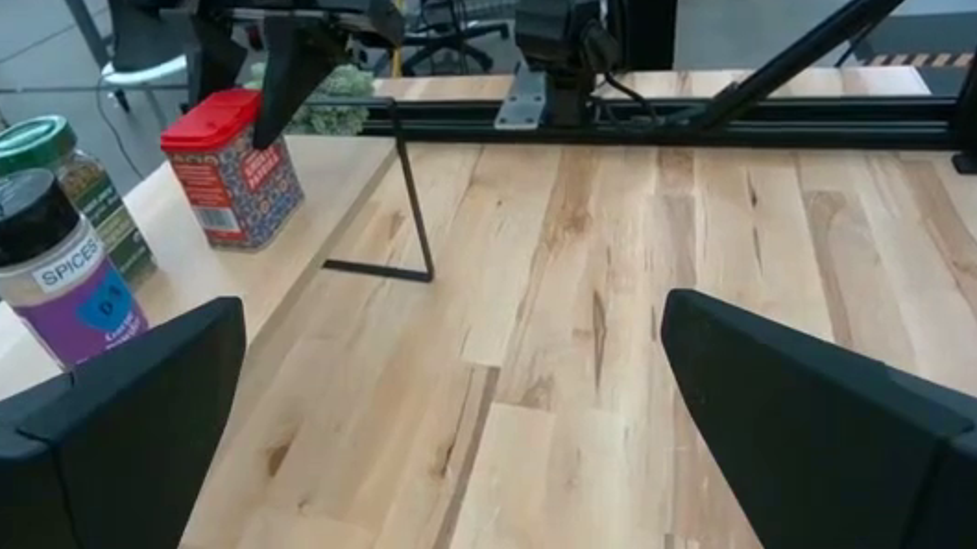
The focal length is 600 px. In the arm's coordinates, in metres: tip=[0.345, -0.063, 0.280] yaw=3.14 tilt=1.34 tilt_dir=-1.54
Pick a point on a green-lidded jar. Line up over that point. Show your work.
Green-lidded jar: at (37, 143)
Spot straight below the gripper: below the picture
Error right in the picture ≈ -0.202 m
Error up in the picture ≈ 0.195 m
Picture right, in the arm's axes = (cos(yaw), sin(yaw)) = (cos(3.14), sin(3.14)) = (-1.000, 0.002)
Picture up, in the arm's axes = (-sin(yaw), cos(yaw)) = (-0.002, -1.000)
Move = error right × picture right + error up × picture up = -0.202 × (-1.000, 0.002) + 0.195 × (-0.002, -1.000) = (0.202, -0.195) m
Goal = tip + move = (0.345, -0.063) + (0.202, -0.195) = (0.547, -0.258) m
Length of the move = √(0.202² + (-0.195)²) = 0.281 m
Lined up before moving (within 0.02 m)? 0.281 ≥ 0.02, so no
